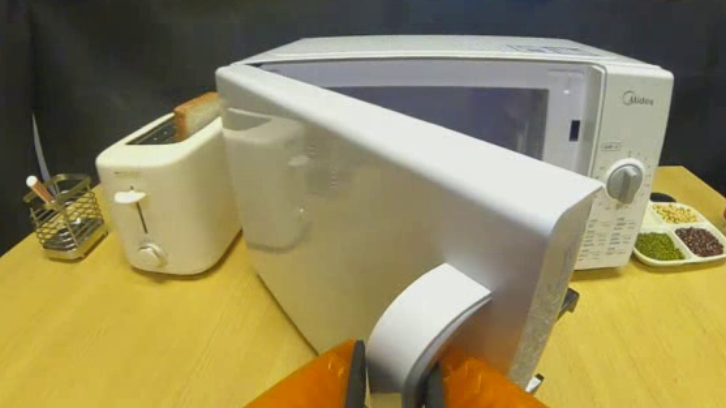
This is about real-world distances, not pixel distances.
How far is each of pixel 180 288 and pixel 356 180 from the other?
0.353m

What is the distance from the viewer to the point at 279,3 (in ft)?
2.290

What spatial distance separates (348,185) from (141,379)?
0.990ft

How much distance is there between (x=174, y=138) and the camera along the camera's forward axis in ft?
1.523

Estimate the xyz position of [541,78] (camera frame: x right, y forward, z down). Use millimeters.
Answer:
(147, 317, -118)

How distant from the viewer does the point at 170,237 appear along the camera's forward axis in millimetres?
435

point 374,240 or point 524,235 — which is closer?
point 524,235

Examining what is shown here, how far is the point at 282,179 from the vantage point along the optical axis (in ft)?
0.815

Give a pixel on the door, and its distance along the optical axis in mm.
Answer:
(381,211), 161 mm

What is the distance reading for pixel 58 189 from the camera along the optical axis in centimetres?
48.1

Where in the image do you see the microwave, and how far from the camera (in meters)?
(576, 107), 0.325 meters

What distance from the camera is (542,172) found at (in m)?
0.118

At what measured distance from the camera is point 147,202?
0.409 meters

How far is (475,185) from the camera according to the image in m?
0.118

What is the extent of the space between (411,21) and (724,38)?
0.661 m

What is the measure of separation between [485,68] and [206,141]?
0.313 metres

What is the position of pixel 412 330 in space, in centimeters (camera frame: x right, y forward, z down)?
(1.4, 12.1, 4.3)

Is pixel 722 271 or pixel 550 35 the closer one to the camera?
pixel 722 271

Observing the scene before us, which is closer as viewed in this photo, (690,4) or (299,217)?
(299,217)
